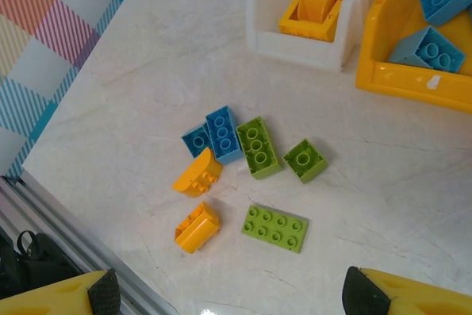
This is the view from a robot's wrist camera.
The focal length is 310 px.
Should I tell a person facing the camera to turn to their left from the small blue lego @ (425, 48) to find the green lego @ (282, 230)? No.
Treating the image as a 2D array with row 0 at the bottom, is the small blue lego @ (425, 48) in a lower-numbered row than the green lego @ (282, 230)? No.
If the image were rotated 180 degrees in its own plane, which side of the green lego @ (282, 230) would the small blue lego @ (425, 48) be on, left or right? Left.
